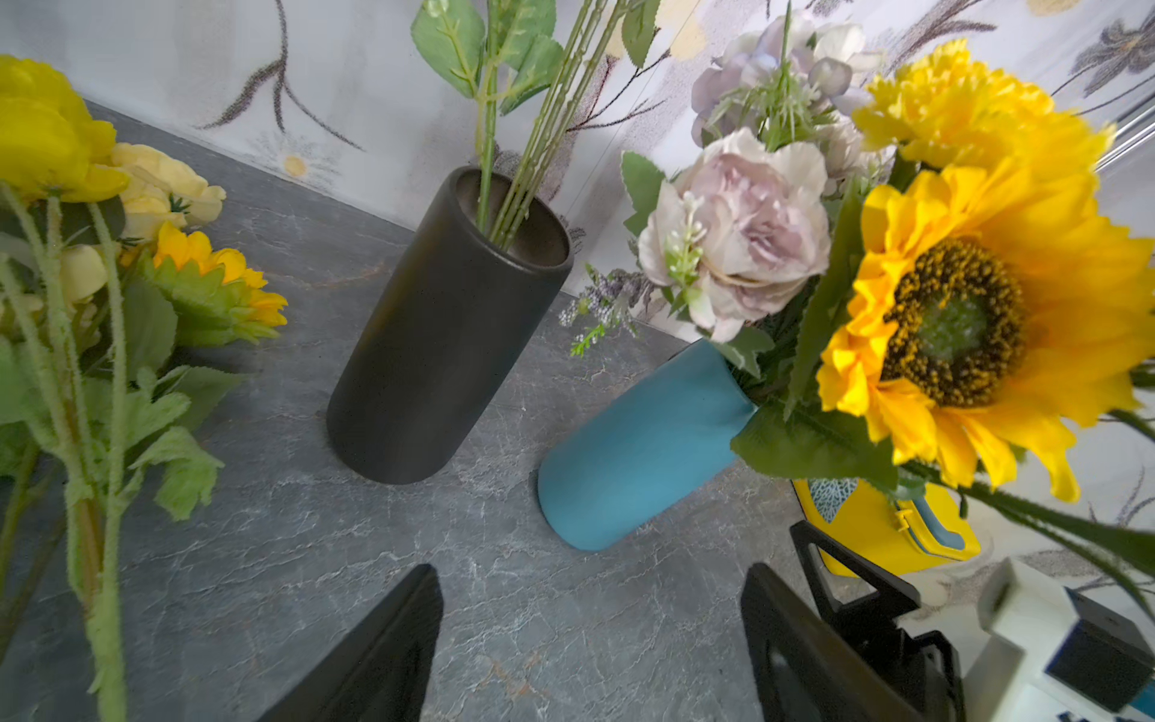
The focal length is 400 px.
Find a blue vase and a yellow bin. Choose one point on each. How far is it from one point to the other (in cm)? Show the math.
Blue vase: at (651, 447), depth ≈ 27.8 cm
Yellow bin: at (904, 535), depth ≈ 51.0 cm
Difference across the image ≈ 38.8 cm
Depth difference = 51.0 - 27.8 = 23.2 cm
Distance = sqrt(difference across the image^2 + depth difference^2) = sqrt(38.8^2 + 23.2^2) = 45.2 cm
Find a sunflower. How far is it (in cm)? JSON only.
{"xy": [996, 334], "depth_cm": 12.2}
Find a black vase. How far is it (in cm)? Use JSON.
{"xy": [467, 296], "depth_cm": 19.1}
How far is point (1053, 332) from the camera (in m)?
0.121
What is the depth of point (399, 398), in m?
0.235
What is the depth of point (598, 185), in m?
0.501
